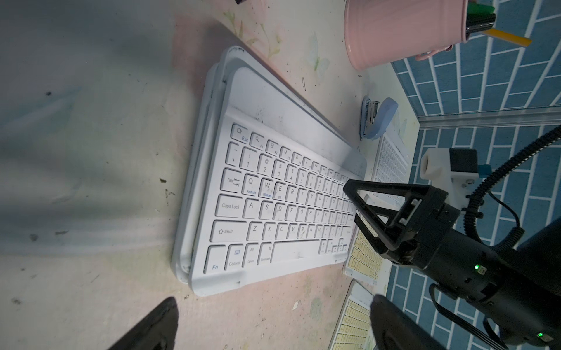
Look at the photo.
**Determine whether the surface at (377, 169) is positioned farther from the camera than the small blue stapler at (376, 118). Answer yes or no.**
Yes.

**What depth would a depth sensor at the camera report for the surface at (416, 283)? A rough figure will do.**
It's 64 centimeters away.

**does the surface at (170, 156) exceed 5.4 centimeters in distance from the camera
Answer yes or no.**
Yes.

